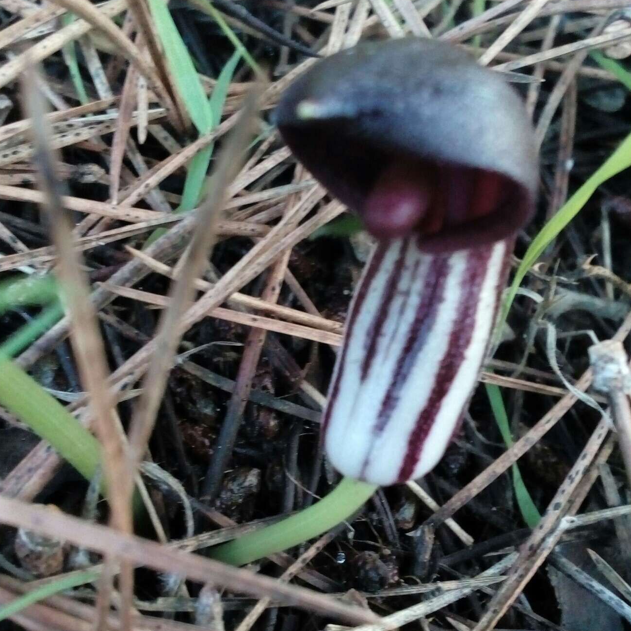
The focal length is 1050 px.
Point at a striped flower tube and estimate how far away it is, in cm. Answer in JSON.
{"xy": [423, 230], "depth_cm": 10.1}
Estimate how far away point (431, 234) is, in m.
0.101
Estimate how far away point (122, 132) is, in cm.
13.0
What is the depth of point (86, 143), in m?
0.132
